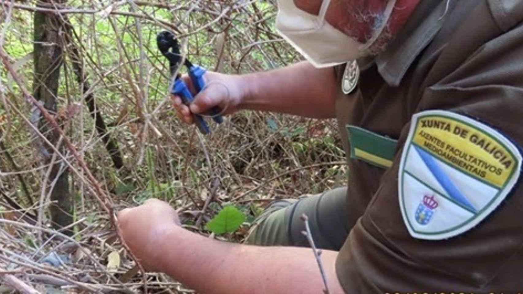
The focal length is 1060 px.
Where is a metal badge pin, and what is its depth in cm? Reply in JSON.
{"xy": [350, 77], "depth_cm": 173.4}
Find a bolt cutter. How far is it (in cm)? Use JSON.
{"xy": [179, 84], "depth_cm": 183.4}
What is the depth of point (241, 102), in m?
1.972
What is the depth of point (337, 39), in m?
1.612
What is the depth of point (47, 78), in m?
2.011
